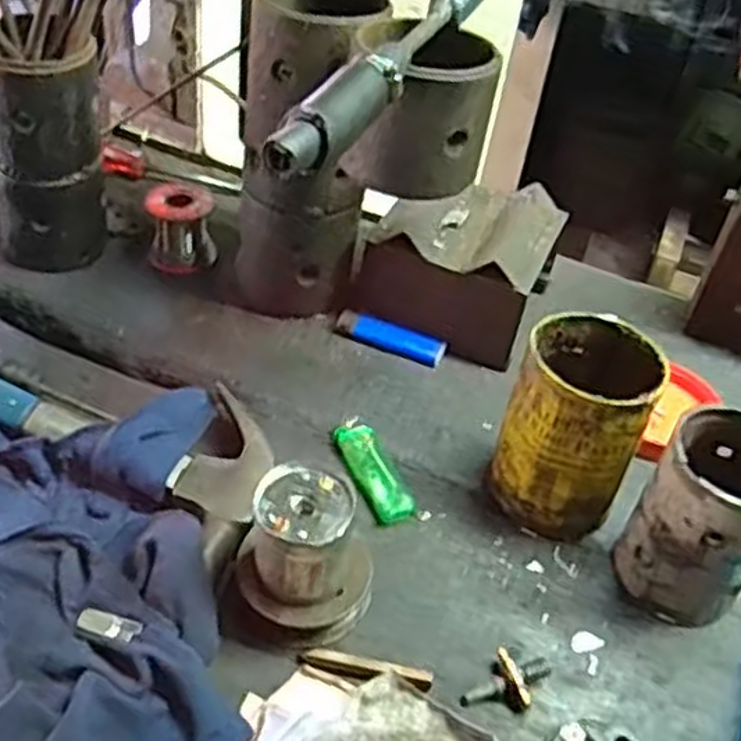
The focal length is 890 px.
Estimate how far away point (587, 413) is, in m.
0.487
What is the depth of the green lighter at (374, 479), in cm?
55.2
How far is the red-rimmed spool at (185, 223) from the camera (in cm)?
70.4
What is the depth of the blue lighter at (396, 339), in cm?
65.0
